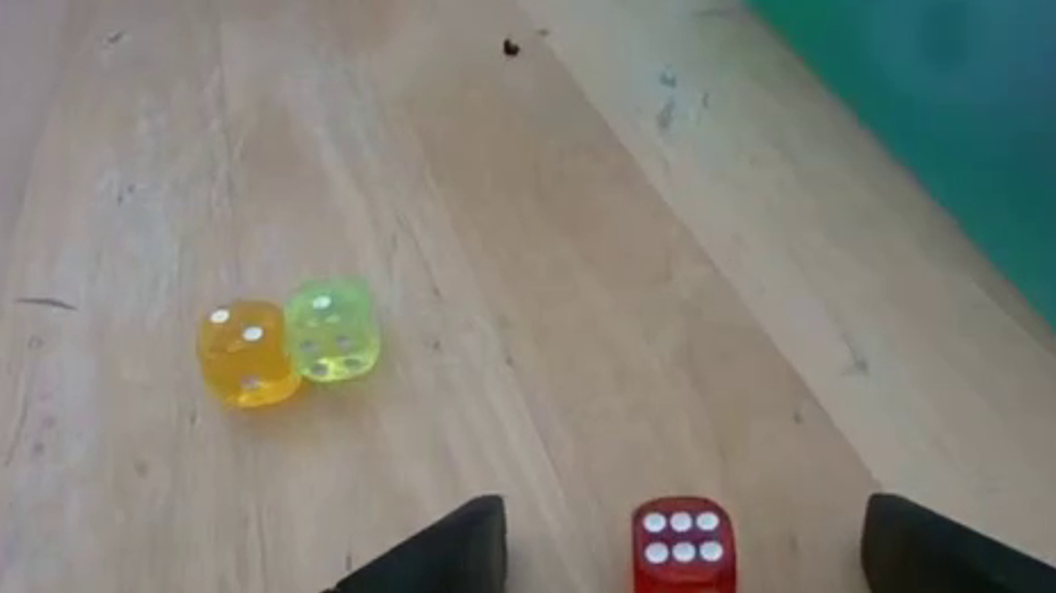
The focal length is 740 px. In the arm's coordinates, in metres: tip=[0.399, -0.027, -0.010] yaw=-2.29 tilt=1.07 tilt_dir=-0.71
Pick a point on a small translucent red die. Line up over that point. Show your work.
Small translucent red die: pixel (682, 560)
Spot straight below the gripper: (681, 527)
Gap right in the picture ~ -0.001 m
Gap up in the picture ~ -0.011 m
Picture right, in the arm's axes = (cos(yaw), sin(yaw)) = (cos(-2.29), sin(-2.29)) = (-0.659, -0.752)
Picture up, in the arm's axes = (-sin(yaw), cos(yaw)) = (0.752, -0.659)
Move = gap right * picture right + gap up * picture up = -0.001 * (-0.659, -0.752) + (-0.011) * (0.752, -0.659) = (-0.008, 0.008) m
Target = tip + move = (0.399, -0.027) + (-0.008, 0.008) = (0.391, -0.019) m
Length of the move = sqrt((-0.008)**2 + 0.008**2) = 0.011 m
Lined up already (within 0.02 m)? 0.011 < 0.02, so yes
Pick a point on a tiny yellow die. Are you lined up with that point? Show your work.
Tiny yellow die: pixel (248, 351)
Spot straight below the gripper: (681, 527)
Gap right in the picture ~ -0.069 m
Gap up in the picture ~ 0.027 m
Picture right, in the arm's axes = (cos(yaw), sin(yaw)) = (cos(-2.29), sin(-2.29)) = (-0.659, -0.752)
Picture up, in the arm's axes = (-sin(yaw), cos(yaw)) = (0.752, -0.659)
Move = gap right * picture right + gap up * picture up = -0.069 * (-0.659, -0.752) + 0.027 * (0.752, -0.659) = (0.066, 0.034) m
Target = tip + move = (0.399, -0.027) + (0.066, 0.034) = (0.465, 0.007) m
Length of the move = sqrt(0.066**2 + 0.034**2) = 0.074 m
Lined up (within 0.02 m)? 0.074 >= 0.02, so no
